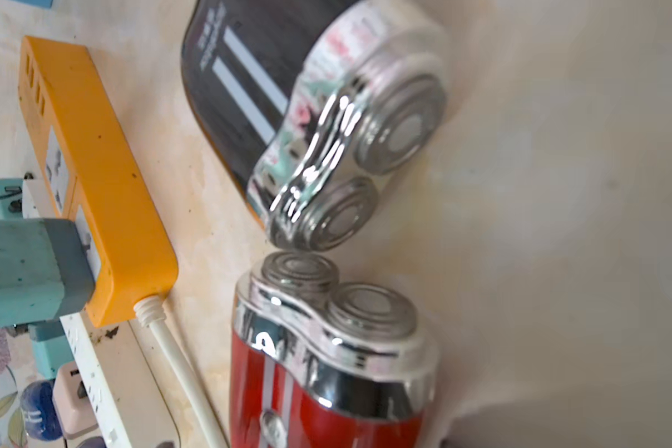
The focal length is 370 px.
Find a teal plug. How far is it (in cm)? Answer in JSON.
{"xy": [24, 275], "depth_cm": 15.9}
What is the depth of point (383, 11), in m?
0.063
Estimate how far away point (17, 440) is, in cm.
66.9
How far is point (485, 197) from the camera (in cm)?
8.4
